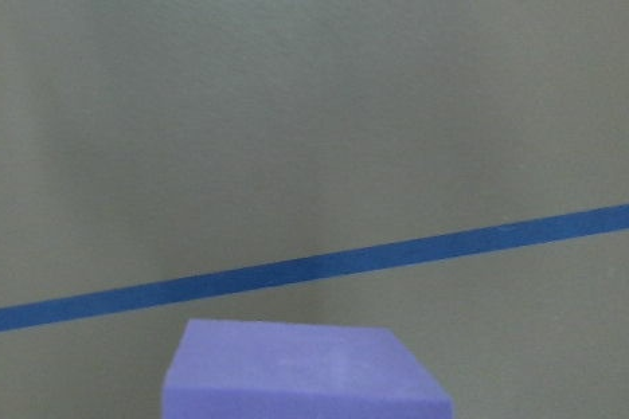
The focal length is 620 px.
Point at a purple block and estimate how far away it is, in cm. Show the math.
Pixel: (277, 407)
Edge pixels: (163, 406), (450, 406)
Size in pixels = 450 − 163 = 287 px
Real size ≈ 5.4 cm
Distance from the camera = focal length × real size / size in pixels = 620 × 5.4 / 287 = 11.7 cm
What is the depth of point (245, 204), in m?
0.244
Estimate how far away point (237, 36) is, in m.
0.245
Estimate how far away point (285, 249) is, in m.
0.242
